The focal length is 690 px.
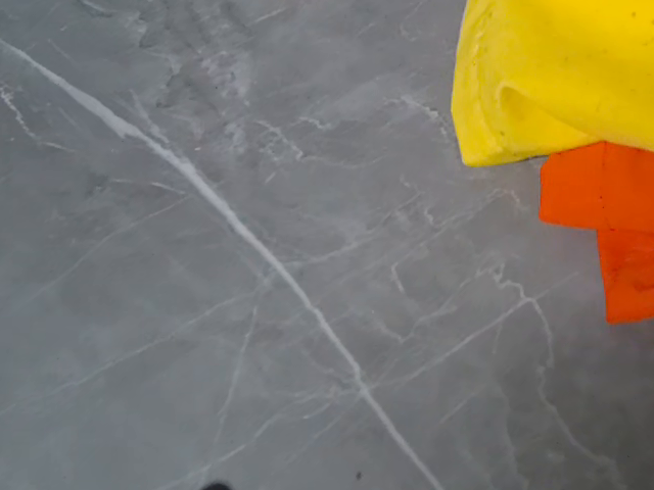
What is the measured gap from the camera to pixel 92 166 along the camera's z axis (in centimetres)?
29.9

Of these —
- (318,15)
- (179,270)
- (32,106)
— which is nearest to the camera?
(179,270)

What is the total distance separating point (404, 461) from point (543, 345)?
44mm

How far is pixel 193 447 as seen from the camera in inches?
8.56

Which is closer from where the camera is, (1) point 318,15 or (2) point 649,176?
(2) point 649,176

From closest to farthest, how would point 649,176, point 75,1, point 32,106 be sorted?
1. point 649,176
2. point 32,106
3. point 75,1

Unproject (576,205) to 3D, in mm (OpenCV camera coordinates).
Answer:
(67, -9, 181)

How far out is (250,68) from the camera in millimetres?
291

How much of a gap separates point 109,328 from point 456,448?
120 millimetres

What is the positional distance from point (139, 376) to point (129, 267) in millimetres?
39

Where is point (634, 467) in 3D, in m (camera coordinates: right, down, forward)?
(0.071, 0.050, 0.157)

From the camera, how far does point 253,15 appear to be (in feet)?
1.014

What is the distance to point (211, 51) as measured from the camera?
1.011 feet

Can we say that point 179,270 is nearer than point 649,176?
No

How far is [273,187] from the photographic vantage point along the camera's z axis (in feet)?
0.833

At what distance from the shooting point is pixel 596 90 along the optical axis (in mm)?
173

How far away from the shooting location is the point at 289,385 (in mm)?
213

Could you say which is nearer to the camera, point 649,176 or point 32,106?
point 649,176

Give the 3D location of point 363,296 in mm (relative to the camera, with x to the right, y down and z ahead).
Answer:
(12, 14, 216)

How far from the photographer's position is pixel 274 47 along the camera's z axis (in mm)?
293

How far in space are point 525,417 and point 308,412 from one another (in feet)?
0.197

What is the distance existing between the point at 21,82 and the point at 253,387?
0.196 m

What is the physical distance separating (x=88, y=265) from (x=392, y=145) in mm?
106
